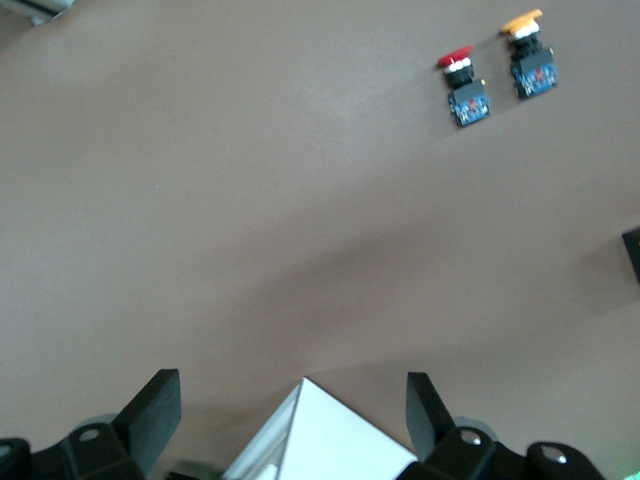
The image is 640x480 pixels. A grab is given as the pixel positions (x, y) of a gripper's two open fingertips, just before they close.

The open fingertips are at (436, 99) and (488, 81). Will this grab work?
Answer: Yes

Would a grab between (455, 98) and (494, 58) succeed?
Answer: No

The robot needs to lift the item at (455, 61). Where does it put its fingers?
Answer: [[437, 99], [485, 77]]

